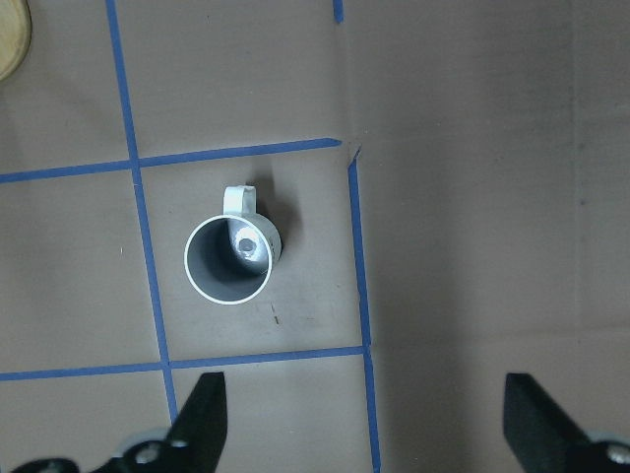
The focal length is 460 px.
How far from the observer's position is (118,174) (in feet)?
1.55

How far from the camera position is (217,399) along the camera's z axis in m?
0.13

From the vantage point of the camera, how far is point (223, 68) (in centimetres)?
45.5

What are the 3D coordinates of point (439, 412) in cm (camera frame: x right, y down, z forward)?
(12.5, 19.0, 49.4)

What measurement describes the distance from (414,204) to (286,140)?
5.65 inches

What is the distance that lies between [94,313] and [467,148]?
0.43m

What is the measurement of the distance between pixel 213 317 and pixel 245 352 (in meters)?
0.05

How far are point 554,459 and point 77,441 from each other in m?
0.56

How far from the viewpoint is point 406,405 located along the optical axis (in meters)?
0.49

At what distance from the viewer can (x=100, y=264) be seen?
0.49 m

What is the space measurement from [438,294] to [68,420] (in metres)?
0.43

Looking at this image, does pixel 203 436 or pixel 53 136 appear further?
pixel 53 136

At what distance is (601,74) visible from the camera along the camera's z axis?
1.430 ft

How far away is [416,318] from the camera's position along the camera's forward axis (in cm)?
48.0

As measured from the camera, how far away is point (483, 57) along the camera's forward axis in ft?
1.44

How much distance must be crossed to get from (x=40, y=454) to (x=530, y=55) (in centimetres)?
67.7

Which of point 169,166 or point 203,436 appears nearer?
point 203,436

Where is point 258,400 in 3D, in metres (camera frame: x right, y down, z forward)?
(-0.071, 0.180, 0.503)

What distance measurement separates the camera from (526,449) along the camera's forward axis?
0.12 metres

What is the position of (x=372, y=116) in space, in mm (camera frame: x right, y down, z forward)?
(48, -117, 453)

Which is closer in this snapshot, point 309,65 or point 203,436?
point 203,436
